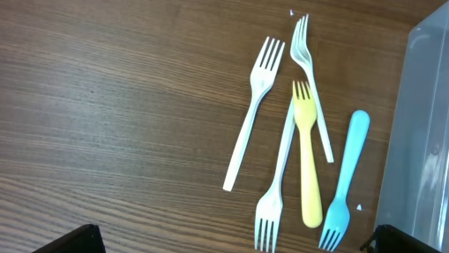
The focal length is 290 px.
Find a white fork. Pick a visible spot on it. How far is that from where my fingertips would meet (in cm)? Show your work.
Where the fingertips would meet: pixel (237, 238), depth ≈ 9.5 cm
White fork: pixel (264, 71), depth ≈ 31.8 cm
Forward = object depth - fingertip depth = 31.8 - 9.5 = 22.3 cm
Right of the fingertips ≈ 2.8 cm
Down from the fingertips ≈ -10.6 cm
Straight-line distance = √(forward² + right² + down²) = √(22.3² + 2.8² + (-10.6)²) = 24.8 cm
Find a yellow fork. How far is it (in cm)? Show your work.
Location: (303, 101)
Edges: (303, 83), (311, 227)
Apparent size = √((311 - 303)² + (227 - 83)²) = 144 px
Physical size ≈ 15.6 cm
Depth = focal length · physical size / apparent size = 290 · 15.6 / 144 = 31.4 cm
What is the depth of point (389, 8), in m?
0.343
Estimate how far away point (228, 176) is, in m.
0.301
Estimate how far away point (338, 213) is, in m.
0.300
